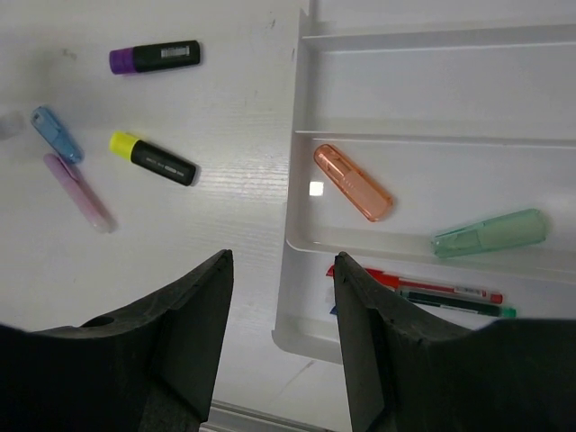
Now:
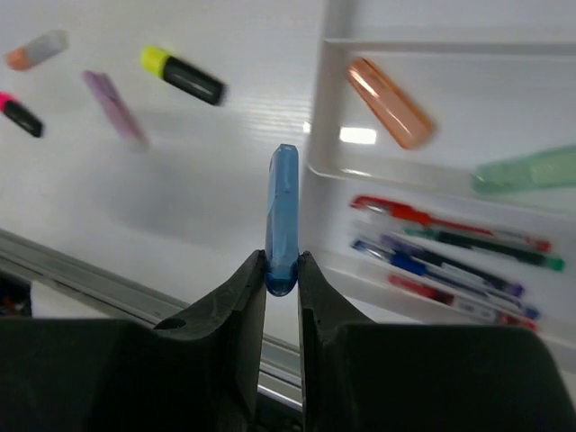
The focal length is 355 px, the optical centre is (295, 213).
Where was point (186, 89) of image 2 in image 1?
[159, 172]
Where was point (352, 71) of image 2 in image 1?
[319, 156]
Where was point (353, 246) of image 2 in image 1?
[331, 311]
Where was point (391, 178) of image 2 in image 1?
[362, 247]
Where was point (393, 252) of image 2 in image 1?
hidden
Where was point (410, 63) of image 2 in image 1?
[369, 148]
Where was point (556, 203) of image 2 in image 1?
[502, 261]
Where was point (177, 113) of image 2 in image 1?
[148, 194]
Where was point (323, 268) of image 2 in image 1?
[304, 336]
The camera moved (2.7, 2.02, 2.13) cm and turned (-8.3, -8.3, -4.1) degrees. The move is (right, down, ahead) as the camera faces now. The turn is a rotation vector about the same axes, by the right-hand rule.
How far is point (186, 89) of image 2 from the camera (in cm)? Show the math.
Same point in image 1: (159, 172)
Lens distortion: small
Corrected for the turn = (159, 172) rotated by (8.3, 8.3, 4.1) degrees = (217, 114)
Disparity in x = 217 - 186 = 31 px
Pixels from centre = 217 - 295 = -78 px
Depth = (focal length * move right - pixels from centre * move ahead) / disparity = (355 * 2.7 - (-78) * 2.13) / 31 = (958.5 - (-166.14)) / 31 = 1124.64 / 31 = 36.3 cm
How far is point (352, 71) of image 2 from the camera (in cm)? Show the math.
Same point in image 1: (319, 156)
Lens distortion: small
Corrected for the turn = (319, 156) rotated by (8.3, 8.3, 4.1) degrees = (380, 104)
Disparity in y = 104 - 71 = 33 px
Pixels from centre = 104 - 213 = -109 px
Depth = (focal length * move down - pixels from centre * move ahead) / disparity = (355 * 2.02 - (-109) * 2.13) / 33 = (717.1 - (-232.17)) / 33 = 949.27 / 33 = 28.8 cm
